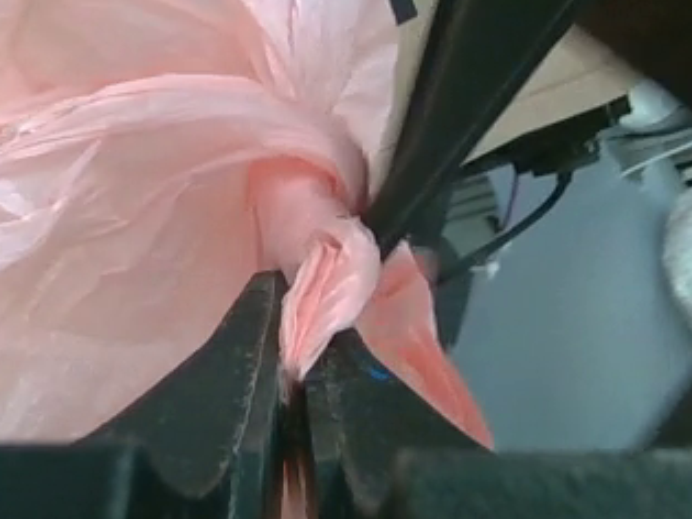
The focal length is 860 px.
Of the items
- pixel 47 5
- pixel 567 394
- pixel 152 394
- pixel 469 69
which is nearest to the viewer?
pixel 152 394

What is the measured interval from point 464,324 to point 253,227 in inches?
17.69

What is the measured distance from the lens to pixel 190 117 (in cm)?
15.4

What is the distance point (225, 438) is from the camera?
0.267 ft

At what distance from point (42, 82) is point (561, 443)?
0.526 metres

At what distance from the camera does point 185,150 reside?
6.16 inches

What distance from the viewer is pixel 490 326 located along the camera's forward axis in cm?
61.6

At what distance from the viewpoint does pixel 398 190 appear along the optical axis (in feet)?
0.454

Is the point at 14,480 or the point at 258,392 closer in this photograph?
the point at 14,480

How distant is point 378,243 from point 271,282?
0.019 m

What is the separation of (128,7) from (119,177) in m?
0.065

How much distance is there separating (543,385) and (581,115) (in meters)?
0.248

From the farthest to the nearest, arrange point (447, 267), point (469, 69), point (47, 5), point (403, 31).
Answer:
point (447, 267), point (403, 31), point (47, 5), point (469, 69)

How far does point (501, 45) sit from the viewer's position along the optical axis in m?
0.124

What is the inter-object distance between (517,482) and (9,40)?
218 millimetres

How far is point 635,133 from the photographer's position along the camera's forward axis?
857mm

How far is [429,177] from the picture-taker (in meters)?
0.136

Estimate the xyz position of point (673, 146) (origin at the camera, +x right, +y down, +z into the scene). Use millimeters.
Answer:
(326, -114, 869)

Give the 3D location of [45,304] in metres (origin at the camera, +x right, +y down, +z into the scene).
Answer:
(-0.062, 0.009, 0.174)

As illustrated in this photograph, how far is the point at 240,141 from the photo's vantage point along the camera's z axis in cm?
15.2

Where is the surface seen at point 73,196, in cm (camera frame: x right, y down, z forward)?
(-5.5, -1.3, 17.0)

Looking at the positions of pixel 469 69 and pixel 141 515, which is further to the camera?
pixel 469 69

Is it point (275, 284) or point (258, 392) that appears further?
point (275, 284)
